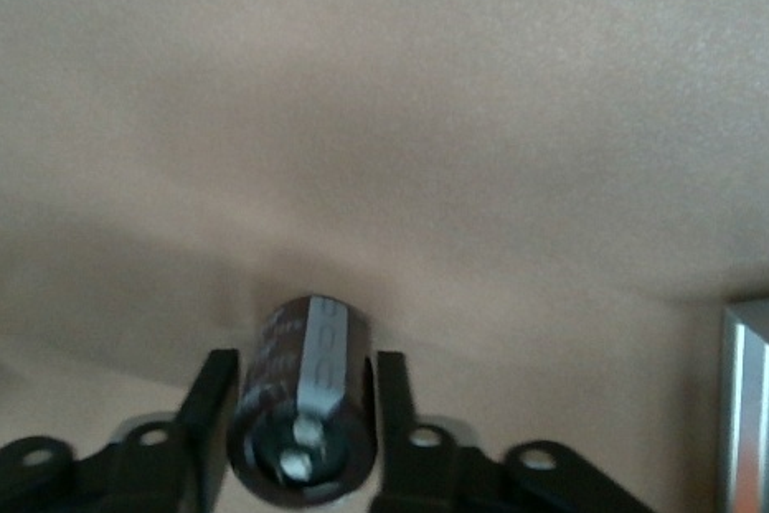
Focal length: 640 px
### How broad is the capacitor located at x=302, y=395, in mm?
27 millimetres

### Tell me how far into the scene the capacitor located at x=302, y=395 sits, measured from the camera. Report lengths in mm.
124 millimetres

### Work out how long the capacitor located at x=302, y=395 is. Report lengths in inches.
1.8 inches

